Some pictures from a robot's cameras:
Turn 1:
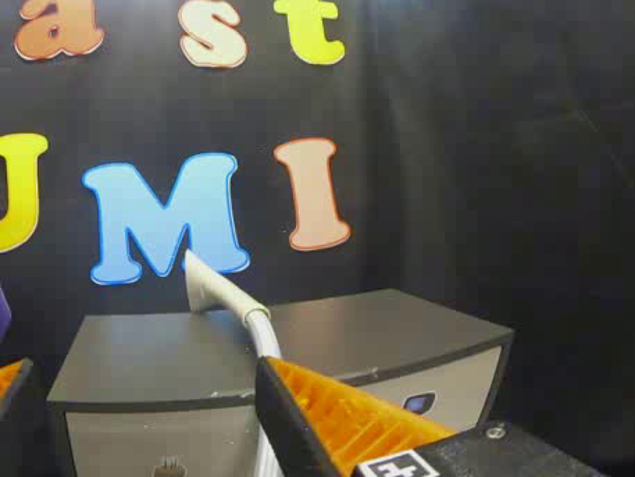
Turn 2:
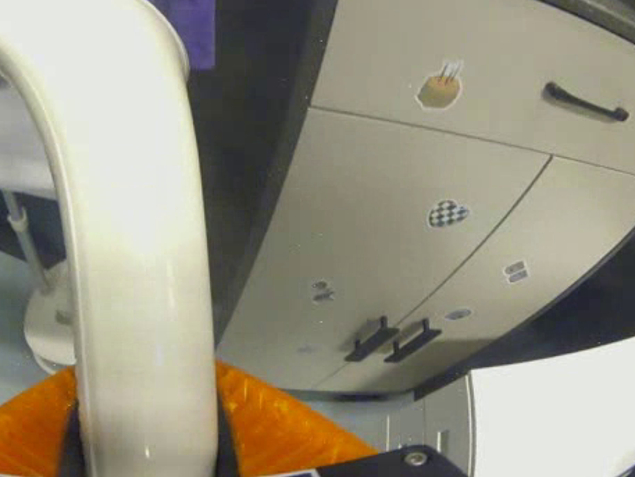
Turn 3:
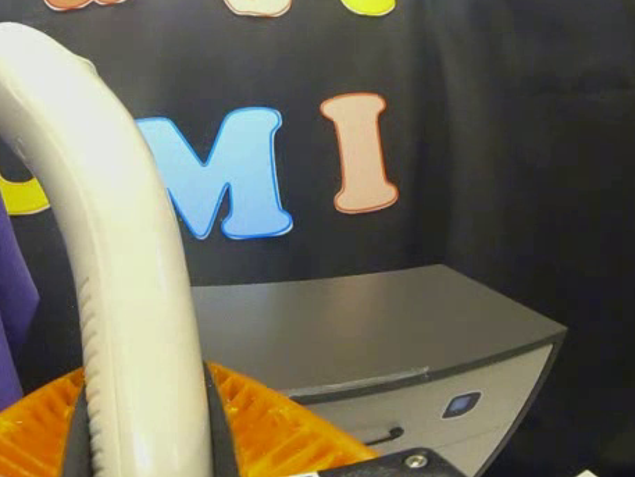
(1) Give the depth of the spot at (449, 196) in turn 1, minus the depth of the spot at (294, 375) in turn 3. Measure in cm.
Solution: 62.1 cm
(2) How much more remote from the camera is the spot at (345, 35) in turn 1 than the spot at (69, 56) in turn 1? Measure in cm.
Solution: 29.2 cm
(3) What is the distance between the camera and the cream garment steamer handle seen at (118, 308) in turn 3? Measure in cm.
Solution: 10.3 cm
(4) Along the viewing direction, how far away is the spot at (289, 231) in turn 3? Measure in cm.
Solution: 99.4 cm
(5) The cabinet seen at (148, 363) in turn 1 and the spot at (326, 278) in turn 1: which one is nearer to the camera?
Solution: The cabinet seen at (148, 363) in turn 1
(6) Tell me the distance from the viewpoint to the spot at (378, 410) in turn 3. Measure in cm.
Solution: 39.5 cm
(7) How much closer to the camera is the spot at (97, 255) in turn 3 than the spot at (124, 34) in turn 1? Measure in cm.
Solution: 82.4 cm
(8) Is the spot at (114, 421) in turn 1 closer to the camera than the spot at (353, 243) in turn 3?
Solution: Yes
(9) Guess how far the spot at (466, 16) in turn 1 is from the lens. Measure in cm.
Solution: 90.0 cm
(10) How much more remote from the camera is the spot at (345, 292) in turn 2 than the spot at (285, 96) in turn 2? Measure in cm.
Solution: 26.8 cm
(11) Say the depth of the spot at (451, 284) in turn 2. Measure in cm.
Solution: 61.9 cm
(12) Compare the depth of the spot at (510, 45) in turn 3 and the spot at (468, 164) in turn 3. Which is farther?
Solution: The spot at (468, 164) in turn 3
